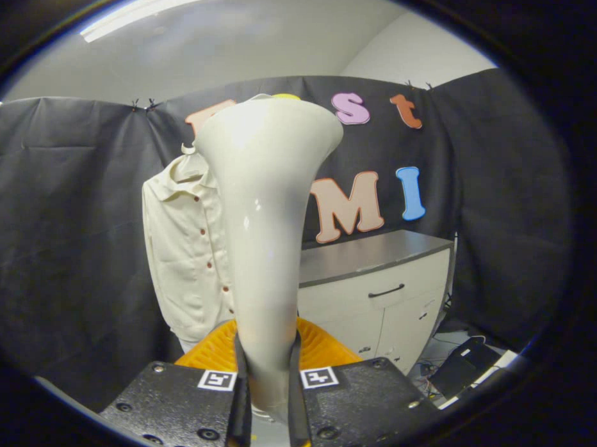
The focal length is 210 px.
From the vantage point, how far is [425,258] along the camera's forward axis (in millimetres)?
533

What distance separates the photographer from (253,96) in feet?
2.690

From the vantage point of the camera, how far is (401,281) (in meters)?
0.534

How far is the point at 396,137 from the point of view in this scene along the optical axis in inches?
36.47

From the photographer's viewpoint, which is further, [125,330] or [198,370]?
[125,330]

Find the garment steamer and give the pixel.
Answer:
[266,204]

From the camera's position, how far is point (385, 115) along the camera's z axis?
91.0 cm

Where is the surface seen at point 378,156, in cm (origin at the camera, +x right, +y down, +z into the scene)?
(39.4, -37.2, 92.2)

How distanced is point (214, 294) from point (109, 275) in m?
0.419

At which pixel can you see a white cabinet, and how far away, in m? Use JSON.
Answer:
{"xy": [378, 294], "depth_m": 0.521}

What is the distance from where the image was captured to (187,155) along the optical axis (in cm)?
52.8

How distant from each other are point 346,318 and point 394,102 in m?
1.233

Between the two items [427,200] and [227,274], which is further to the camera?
[427,200]

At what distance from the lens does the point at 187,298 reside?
50.4 centimetres

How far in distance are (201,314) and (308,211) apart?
2.061 ft

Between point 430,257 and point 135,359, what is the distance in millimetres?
1098

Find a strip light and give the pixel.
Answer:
(123,18)

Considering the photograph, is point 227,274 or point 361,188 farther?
point 361,188

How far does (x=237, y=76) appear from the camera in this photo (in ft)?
2.713

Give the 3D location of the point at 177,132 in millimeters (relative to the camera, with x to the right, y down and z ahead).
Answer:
(-553, -514, 788)
